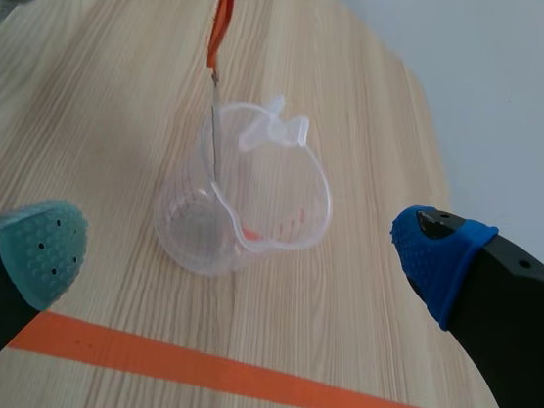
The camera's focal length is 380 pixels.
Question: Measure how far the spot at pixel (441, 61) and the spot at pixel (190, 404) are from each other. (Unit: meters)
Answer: around 0.999 metres

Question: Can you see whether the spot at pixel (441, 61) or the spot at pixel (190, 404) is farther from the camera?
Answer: the spot at pixel (441, 61)

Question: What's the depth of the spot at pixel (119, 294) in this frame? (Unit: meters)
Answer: around 0.224 metres

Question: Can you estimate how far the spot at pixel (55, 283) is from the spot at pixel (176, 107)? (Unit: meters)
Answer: around 0.245 metres

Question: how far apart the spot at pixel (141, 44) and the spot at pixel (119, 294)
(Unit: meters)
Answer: around 0.212 metres

